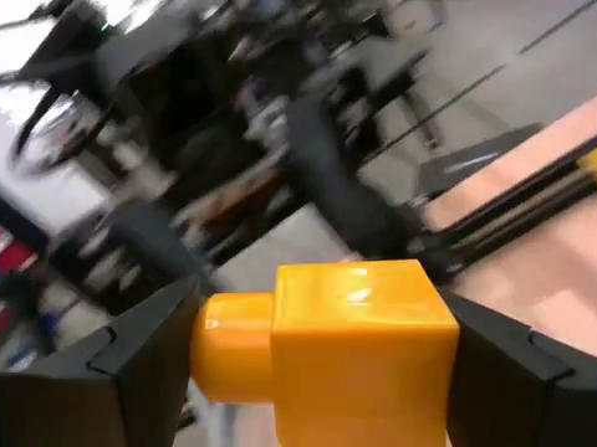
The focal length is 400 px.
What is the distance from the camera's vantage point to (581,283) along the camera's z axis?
466 mm

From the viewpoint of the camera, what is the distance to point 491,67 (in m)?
2.784

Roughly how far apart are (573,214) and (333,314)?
56.5 cm

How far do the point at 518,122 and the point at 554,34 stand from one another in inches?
35.18

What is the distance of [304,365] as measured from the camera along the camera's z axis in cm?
8.5

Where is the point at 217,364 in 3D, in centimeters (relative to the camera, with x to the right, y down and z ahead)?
(-1.8, 3.2, 8.9)

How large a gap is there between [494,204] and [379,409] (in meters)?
0.588

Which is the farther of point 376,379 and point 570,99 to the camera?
point 570,99

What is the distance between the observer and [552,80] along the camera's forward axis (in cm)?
228.8

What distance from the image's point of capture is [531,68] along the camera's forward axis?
2.503m

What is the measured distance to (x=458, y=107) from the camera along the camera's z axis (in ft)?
8.853

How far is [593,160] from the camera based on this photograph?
19.76 inches

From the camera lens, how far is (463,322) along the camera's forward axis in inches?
3.25

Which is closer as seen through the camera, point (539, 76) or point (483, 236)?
point (483, 236)

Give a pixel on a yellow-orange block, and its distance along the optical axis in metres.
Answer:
(328, 328), 0.083 metres

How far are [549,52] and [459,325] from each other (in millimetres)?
3007

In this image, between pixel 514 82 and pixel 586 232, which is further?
pixel 514 82

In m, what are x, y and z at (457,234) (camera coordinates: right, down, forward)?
(0.232, 0.016, 0.611)
